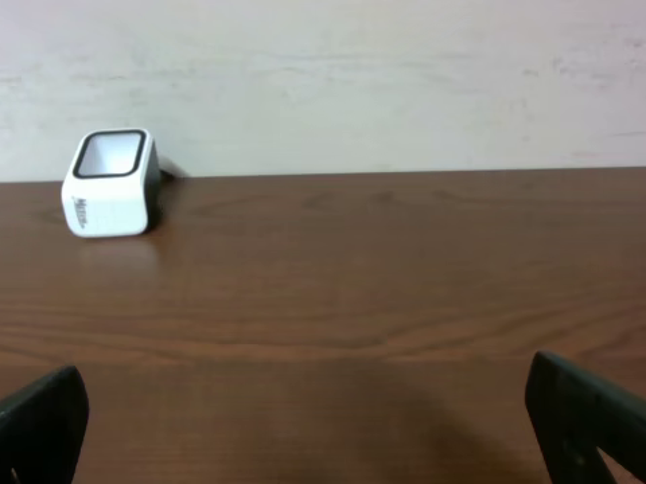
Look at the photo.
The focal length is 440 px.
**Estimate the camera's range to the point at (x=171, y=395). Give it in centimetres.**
28.9

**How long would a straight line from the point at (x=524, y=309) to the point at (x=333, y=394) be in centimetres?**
18.1

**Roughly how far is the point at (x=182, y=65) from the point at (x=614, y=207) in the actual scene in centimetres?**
54.4

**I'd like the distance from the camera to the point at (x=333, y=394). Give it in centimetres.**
29.1

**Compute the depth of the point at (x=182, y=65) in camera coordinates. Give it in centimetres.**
52.9

